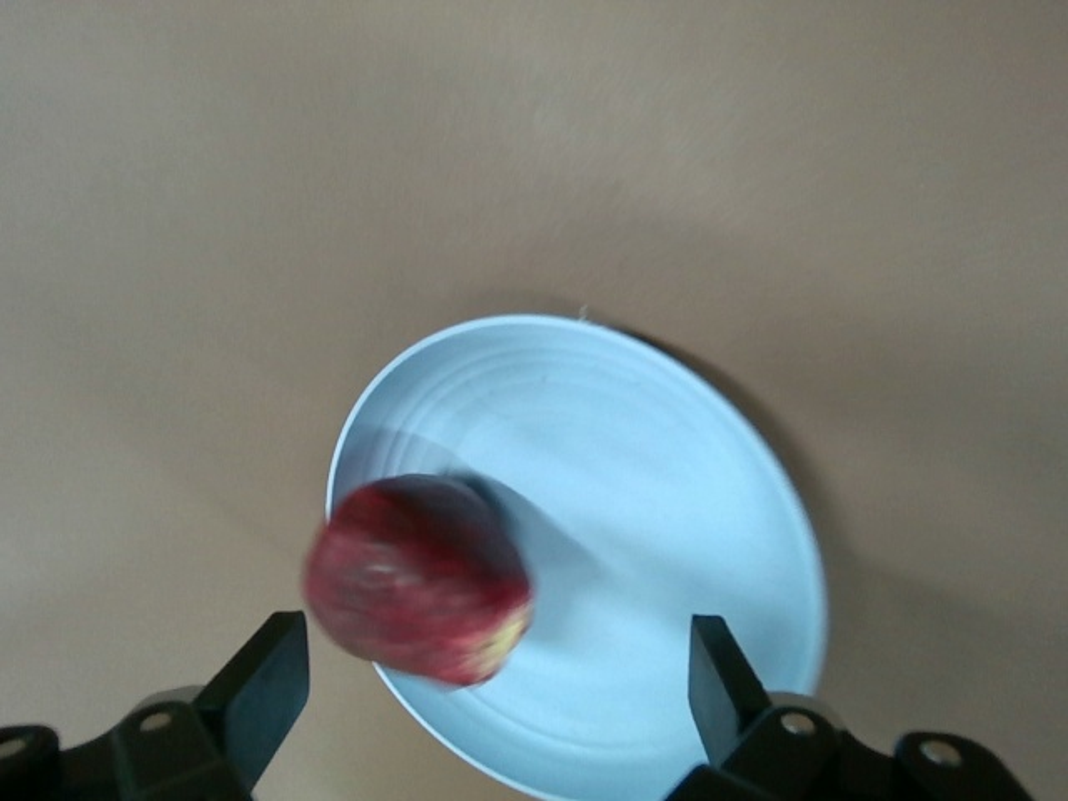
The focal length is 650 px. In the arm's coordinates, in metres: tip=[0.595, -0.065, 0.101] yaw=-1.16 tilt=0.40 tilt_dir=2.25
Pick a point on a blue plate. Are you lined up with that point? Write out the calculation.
Blue plate: at (668, 551)
Spot straight below the gripper: (603, 526)
Offset right in the picture: about 0.026 m
Offset up in the picture: about -0.006 m
Picture right, in the arm's axes = (cos(yaw), sin(yaw)) = (cos(-1.16), sin(-1.16)) = (0.399, -0.917)
Picture up, in the arm's axes = (-sin(yaw), cos(yaw)) = (0.917, 0.399)
Move = offset right * picture right + offset up * picture up = 0.026 * (0.399, -0.917) + (-0.006) * (0.917, 0.399) = (0.005, -0.026) m
Target = tip + move = (0.595, -0.065) + (0.005, -0.026) = (0.600, -0.091) m
Distance to move = sqrt(0.005^2 + (-0.026)^2) = 0.026 m
Lined up (within 0.02 m)? 0.026 >= 0.02, so no
